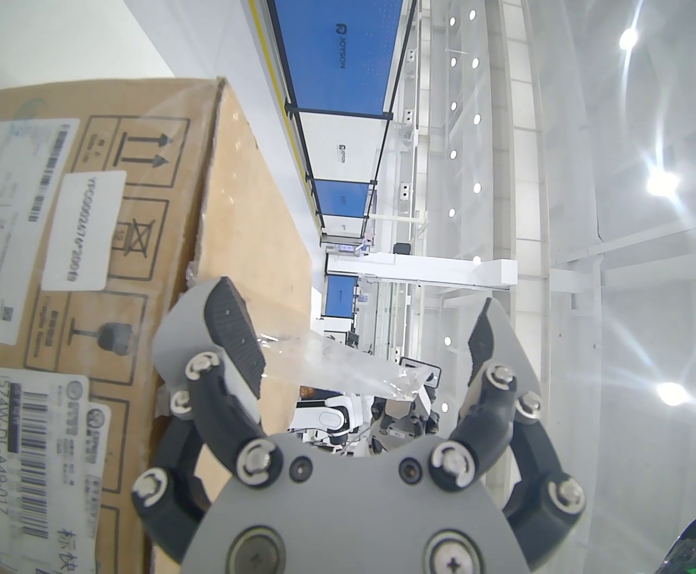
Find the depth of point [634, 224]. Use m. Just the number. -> 3.41
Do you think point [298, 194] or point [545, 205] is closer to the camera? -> point [298, 194]
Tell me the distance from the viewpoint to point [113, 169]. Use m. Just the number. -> 0.10
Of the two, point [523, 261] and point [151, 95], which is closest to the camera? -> point [151, 95]
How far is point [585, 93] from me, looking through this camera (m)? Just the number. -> 3.96
